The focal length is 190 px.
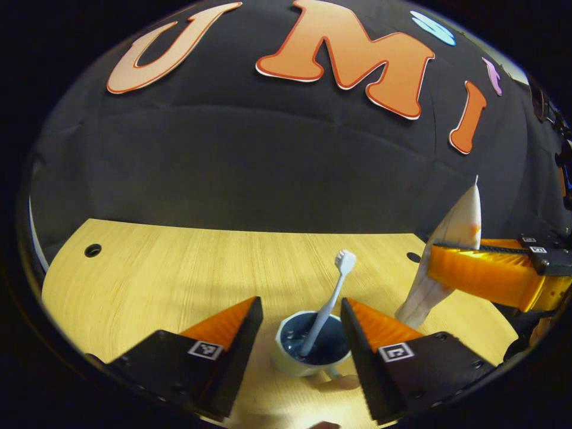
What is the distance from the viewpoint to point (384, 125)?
1.108ft

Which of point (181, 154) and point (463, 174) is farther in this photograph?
point (463, 174)

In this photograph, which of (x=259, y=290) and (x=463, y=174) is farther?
(x=463, y=174)

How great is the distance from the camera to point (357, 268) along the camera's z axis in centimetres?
38.1

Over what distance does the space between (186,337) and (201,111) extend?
1.223ft

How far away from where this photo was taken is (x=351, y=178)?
0.405m

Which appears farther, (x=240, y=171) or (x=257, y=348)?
(x=240, y=171)

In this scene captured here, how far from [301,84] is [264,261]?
40.2 centimetres

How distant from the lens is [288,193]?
41.0 centimetres

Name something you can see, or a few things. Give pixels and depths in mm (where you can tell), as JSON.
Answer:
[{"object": "cup", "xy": [313, 351]}, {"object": "toothbrush", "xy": [329, 304]}, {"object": "desktop", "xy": [161, 280], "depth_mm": 270}]

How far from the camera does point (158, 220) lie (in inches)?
15.34

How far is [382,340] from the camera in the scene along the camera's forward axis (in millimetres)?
70

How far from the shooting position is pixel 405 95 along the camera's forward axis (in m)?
0.293

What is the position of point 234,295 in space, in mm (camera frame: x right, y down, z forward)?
(-88, 150, 282)

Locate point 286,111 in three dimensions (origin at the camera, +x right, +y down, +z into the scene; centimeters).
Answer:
(-0.3, -21.9, 30.8)

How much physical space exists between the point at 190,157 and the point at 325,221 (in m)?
0.350

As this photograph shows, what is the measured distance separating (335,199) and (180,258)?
1.217 feet

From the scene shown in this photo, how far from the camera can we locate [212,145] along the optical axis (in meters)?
0.322
